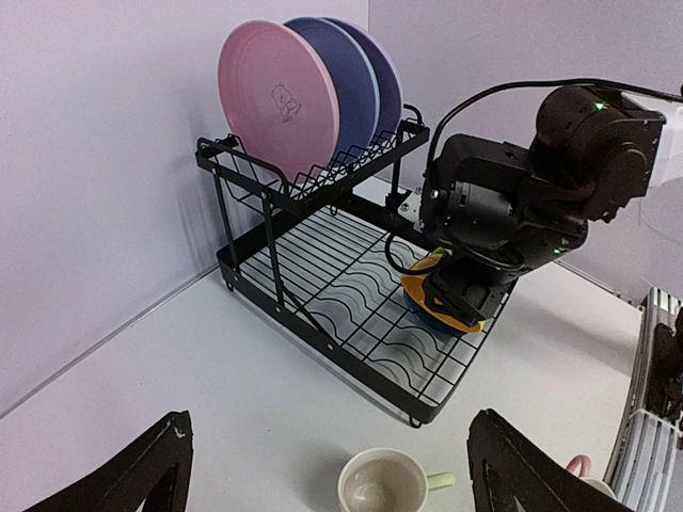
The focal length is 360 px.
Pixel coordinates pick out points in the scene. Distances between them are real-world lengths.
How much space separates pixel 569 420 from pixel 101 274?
0.723 metres

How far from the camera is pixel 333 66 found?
36.8 cm

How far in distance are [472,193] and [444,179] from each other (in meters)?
0.020

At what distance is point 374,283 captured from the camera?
58.4 centimetres

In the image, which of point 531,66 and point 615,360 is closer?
point 615,360

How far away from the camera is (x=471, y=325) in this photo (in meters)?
0.349

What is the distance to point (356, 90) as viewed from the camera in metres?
0.369

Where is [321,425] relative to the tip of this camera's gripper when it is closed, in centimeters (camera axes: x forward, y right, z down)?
(33.0, -1.2, 16.8)

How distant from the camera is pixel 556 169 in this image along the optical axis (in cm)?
21.4

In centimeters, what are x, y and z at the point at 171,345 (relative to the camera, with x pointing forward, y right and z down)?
(51.2, -24.6, 14.7)

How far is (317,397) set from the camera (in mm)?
454

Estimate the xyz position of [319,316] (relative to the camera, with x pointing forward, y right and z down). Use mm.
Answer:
(537, -18, 99)

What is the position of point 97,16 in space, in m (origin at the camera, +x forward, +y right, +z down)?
(0.324, -0.289, -0.287)

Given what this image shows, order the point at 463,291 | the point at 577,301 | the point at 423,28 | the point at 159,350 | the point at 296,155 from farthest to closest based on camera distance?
the point at 423,28, the point at 577,301, the point at 159,350, the point at 296,155, the point at 463,291

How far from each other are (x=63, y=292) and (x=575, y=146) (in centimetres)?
62.5

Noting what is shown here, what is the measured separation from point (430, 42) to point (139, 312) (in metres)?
0.751

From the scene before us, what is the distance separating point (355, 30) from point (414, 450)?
19.76 inches

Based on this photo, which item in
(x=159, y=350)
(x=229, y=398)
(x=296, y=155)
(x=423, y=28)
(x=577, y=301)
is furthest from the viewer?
(x=423, y=28)

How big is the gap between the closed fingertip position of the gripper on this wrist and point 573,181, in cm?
20.4

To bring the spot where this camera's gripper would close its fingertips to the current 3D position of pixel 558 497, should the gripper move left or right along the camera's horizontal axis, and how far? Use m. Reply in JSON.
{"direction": "right", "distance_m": 0.044}

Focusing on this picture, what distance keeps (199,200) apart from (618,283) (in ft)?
2.731

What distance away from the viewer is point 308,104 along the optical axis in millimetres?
351

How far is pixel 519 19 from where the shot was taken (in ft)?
1.628

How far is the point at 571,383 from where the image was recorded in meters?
0.441

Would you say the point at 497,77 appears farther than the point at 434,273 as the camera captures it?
Yes

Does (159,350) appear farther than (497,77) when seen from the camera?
No

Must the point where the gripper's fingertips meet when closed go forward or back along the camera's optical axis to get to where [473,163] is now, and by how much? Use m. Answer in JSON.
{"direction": "forward", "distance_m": 0.107}
